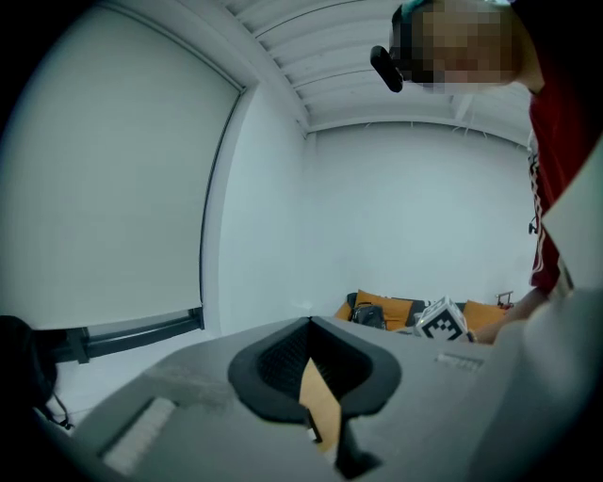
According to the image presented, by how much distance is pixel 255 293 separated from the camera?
1.068 m

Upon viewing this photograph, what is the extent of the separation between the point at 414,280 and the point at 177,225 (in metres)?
1.941

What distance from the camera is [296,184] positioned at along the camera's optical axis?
149.3cm

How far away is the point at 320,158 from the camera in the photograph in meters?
1.567

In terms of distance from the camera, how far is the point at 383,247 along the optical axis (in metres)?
1.290

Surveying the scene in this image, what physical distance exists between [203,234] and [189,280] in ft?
1.033

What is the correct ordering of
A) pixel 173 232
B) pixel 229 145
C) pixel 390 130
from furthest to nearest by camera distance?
pixel 390 130
pixel 229 145
pixel 173 232

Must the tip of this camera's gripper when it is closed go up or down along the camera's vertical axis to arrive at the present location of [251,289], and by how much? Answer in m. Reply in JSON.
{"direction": "down", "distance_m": 0.310}

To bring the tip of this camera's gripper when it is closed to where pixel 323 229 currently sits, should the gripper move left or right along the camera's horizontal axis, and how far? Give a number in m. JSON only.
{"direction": "right", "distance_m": 0.213}

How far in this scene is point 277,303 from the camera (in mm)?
1337

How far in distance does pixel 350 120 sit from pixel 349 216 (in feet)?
3.691

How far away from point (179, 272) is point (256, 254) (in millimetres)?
547

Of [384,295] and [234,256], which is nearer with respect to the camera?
[234,256]

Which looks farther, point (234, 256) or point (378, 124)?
point (378, 124)

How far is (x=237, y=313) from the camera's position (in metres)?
0.908

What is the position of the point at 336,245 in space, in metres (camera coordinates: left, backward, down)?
(-0.352, -1.477, 0.033)

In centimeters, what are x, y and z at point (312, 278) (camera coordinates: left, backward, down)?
(-10.0, -157.3, 40.8)

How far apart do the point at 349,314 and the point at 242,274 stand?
0.944 metres

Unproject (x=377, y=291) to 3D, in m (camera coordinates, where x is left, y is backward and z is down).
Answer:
(-0.742, -1.296, 0.496)

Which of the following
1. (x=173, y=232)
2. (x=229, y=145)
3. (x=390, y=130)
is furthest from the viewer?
(x=390, y=130)

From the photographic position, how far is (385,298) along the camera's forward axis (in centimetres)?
116.5

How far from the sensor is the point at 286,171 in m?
1.316

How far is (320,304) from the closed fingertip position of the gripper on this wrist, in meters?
1.564

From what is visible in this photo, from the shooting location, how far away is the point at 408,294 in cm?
116.8

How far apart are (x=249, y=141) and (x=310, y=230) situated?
3.452ft

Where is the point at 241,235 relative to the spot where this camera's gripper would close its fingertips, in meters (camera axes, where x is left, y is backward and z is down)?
(0.428, -0.813, -0.097)

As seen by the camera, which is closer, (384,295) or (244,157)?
(244,157)
